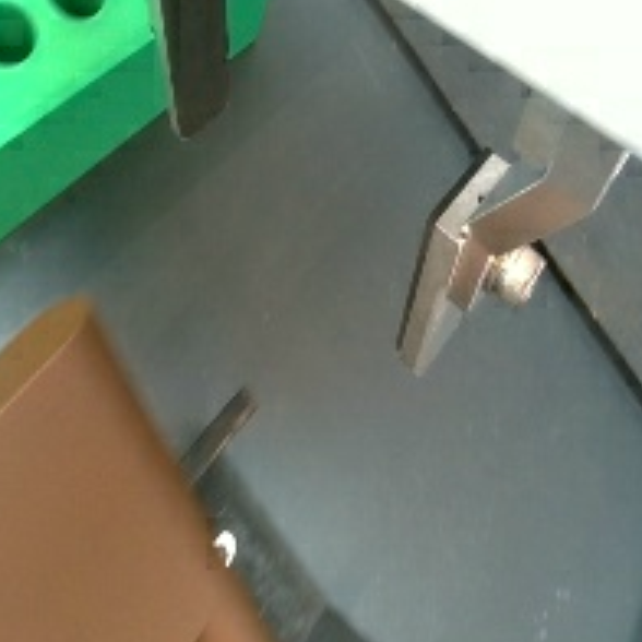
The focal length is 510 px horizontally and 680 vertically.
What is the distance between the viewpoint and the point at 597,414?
31.2 cm

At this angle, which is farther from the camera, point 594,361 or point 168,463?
point 594,361

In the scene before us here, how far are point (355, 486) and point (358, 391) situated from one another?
3.5cm

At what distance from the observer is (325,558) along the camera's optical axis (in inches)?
9.11

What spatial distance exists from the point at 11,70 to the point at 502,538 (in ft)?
0.891

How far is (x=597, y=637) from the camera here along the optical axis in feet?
0.910

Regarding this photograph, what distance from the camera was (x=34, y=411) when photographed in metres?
0.100

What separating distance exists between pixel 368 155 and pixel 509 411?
0.430 feet

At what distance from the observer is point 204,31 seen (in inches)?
5.71

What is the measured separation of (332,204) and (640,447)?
0.214 meters

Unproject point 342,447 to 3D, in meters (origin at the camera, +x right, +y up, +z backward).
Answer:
(0.010, -0.045, -0.246)

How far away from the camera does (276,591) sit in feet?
0.700

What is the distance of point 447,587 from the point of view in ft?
0.824

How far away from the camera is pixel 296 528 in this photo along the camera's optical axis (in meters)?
0.229

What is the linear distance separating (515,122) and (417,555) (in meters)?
0.193

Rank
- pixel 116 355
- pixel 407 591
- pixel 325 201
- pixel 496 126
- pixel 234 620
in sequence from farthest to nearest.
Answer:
1. pixel 496 126
2. pixel 325 201
3. pixel 407 591
4. pixel 234 620
5. pixel 116 355

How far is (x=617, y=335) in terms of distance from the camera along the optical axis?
0.317 metres

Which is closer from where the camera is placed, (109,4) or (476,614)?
(109,4)

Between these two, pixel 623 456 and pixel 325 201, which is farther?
pixel 623 456

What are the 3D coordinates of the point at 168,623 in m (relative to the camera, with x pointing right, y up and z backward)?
(-0.040, -0.060, -0.133)

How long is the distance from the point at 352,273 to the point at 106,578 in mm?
178

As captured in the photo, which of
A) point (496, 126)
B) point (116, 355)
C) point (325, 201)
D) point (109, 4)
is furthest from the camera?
point (496, 126)

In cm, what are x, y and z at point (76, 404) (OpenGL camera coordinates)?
(-5.3, -1.4, -10.7)
